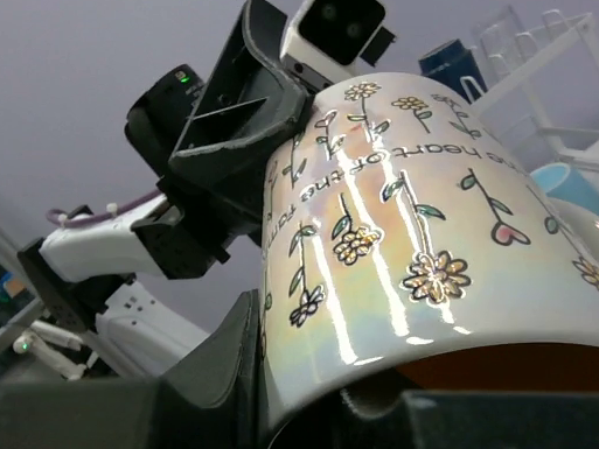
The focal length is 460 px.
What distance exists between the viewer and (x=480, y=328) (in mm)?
75

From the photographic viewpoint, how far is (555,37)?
1.755 feet

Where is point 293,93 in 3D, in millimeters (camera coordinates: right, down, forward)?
(-2, -44, 156)

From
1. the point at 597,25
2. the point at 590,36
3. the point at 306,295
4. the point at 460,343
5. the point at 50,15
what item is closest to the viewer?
the point at 460,343

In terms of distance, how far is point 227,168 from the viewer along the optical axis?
0.189 metres

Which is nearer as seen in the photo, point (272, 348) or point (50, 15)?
point (272, 348)

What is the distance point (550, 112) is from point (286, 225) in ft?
2.655

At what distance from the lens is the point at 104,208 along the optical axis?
29.64 inches

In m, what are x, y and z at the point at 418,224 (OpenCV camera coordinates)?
(0.024, 0.000, 0.095)

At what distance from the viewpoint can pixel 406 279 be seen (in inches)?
3.34

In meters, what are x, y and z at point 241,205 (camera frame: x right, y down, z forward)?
(-0.028, -0.009, 0.220)

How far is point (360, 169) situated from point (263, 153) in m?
0.061

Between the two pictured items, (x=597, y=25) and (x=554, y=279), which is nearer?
(x=554, y=279)

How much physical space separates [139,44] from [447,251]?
0.722 m

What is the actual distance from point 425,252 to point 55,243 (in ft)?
1.580

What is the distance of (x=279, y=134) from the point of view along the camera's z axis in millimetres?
155

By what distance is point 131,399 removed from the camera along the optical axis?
0.109 feet

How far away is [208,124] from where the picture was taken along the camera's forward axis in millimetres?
213

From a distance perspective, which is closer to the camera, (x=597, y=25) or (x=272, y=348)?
(x=272, y=348)

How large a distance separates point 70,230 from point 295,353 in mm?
457

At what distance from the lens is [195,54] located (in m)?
0.707

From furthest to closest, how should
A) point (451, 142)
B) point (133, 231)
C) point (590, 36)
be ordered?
point (590, 36), point (133, 231), point (451, 142)

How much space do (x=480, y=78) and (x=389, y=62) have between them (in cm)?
22.0
